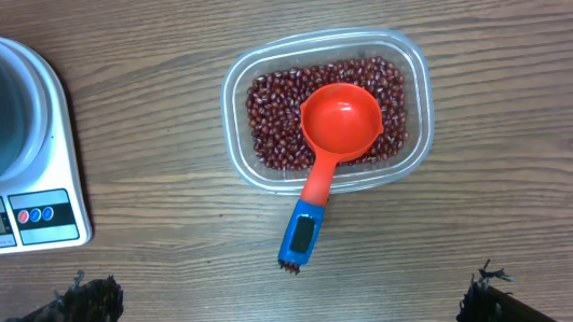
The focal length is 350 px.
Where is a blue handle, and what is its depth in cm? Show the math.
Position in the image: (301, 235)
Endpoints: (292, 261), (311, 204)
Apparent span = √((311 − 292)² + (261 − 204)²) = 60 px
Physical span ≈ 4.4 cm
Depth = focal length × physical span ÷ apparent span = 350 × 4.4 ÷ 60 = 25.7 cm
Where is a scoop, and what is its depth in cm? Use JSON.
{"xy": [342, 113], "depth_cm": 28.5}
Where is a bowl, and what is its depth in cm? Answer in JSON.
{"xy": [321, 47], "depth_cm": 26.7}
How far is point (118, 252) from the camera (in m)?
0.373
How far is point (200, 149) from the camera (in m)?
0.355
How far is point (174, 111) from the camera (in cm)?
35.5
